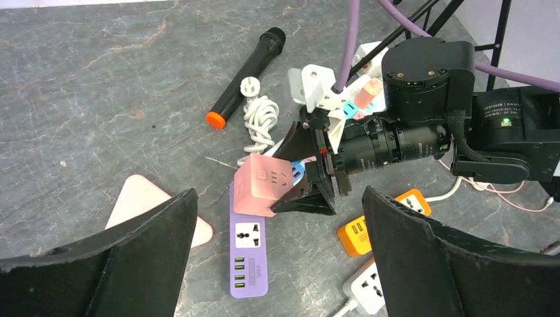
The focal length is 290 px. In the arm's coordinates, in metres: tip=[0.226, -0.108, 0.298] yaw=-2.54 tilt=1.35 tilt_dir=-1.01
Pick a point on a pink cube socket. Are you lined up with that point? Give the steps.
Pink cube socket: pixel (263, 178)
Where the gripper would land if lowered straight down: (246, 260)
Error right in the picture ≈ 0.010 m
Error up in the picture ≈ 0.087 m
Picture right, in the arm's axes = (cos(yaw), sin(yaw)) = (cos(-2.54), sin(-2.54)) = (-0.824, -0.566)
Picture up, in the arm's axes = (-sin(yaw), cos(yaw)) = (0.566, -0.824)
Move = error right × picture right + error up × picture up = 0.010 × (-0.824, -0.566) + 0.087 × (0.566, -0.824) = (0.041, -0.077) m
Target = tip + move = (0.226, -0.108) + (0.041, -0.077) = (0.267, -0.185) m
Distance to move = √(0.041² + (-0.077)²) = 0.087 m
Lined up (within 0.02 m)? 0.087 ≥ 0.02, so no
